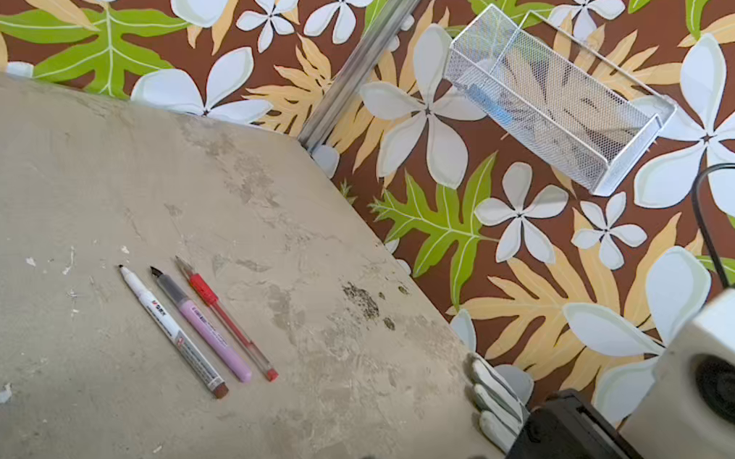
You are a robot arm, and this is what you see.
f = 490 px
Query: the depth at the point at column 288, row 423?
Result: 413 mm, roughly.
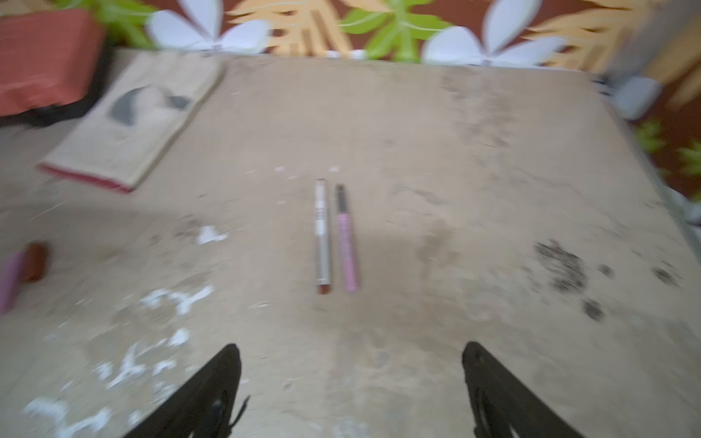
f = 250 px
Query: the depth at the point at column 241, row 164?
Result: 322 mm, roughly.
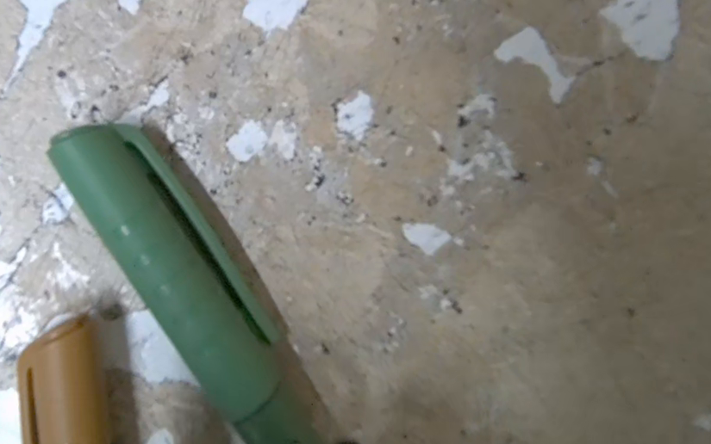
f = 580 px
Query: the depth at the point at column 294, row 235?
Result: 116 mm, roughly.
